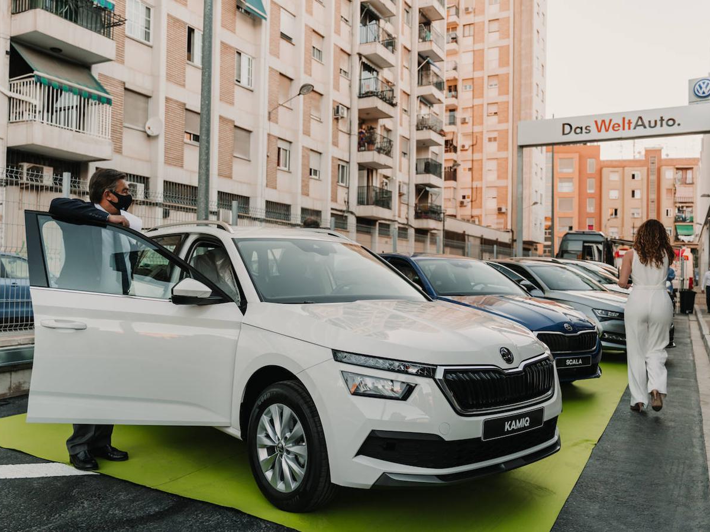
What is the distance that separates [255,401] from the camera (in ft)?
12.5

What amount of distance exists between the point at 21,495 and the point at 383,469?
2.25 meters

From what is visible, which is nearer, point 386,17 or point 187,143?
point 187,143

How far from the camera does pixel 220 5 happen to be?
2411cm

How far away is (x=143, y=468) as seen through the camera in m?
4.30

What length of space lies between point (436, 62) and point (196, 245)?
44.7m

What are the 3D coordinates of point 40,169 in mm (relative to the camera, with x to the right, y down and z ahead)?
(-8528, -2623, 17250)

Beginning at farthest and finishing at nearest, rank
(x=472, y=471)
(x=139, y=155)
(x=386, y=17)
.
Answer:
(x=386, y=17), (x=139, y=155), (x=472, y=471)

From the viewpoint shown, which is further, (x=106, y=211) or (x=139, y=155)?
(x=139, y=155)

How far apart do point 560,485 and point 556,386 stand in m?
0.78

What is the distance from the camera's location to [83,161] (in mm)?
18480

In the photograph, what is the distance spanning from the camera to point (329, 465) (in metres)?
3.28

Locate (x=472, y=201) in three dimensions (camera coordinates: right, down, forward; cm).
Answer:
(1093, -598, 5994)

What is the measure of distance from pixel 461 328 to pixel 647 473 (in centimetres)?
203

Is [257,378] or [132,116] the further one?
[132,116]

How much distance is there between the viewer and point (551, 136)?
69.0 feet

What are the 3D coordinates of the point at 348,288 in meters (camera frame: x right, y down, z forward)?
(-0.04, 0.16, 4.47)

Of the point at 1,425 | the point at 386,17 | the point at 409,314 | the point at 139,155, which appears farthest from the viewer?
the point at 386,17

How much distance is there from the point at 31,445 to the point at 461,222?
45009mm

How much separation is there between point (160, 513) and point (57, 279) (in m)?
1.59

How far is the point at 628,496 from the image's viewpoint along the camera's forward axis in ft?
13.3

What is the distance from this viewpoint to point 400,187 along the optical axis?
3933 cm

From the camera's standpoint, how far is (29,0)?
664 inches
